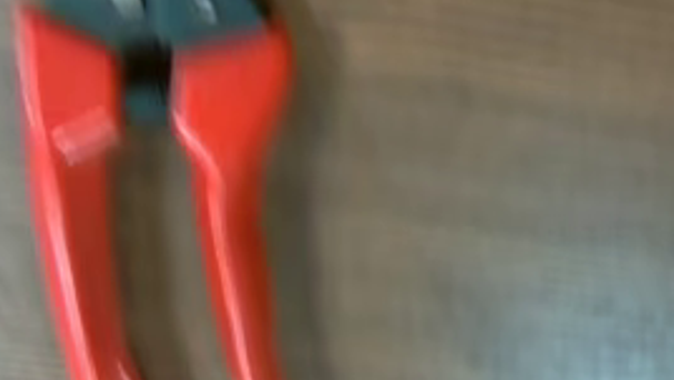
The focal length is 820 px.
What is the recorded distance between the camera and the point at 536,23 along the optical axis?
16.5 cm

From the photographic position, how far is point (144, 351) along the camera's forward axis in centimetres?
19.0

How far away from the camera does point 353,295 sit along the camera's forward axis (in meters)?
0.185

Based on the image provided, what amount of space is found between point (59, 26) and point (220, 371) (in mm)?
86

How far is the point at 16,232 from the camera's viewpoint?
0.591ft

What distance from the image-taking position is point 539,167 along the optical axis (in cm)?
17.5

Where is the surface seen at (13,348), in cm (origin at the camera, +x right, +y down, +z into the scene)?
(-7.3, 3.6, 19.0)

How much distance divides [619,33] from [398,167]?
5.4cm

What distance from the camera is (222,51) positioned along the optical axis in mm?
153

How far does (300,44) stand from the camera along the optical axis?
0.546ft

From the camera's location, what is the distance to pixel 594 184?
17.6 cm

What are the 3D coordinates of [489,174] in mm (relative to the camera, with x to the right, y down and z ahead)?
(33, -3, 176)

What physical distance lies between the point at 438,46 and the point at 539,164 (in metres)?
0.034

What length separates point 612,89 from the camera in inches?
6.66

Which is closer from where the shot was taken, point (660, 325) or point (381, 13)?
point (381, 13)

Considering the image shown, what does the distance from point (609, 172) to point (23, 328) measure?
0.136m

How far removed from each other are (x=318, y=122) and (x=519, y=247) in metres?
0.053

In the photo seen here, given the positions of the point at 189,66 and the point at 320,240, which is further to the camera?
the point at 320,240

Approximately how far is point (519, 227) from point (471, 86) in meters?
0.034

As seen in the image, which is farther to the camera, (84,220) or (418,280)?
(418,280)

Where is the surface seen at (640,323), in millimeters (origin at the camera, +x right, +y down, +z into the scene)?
(71, 31, 188)
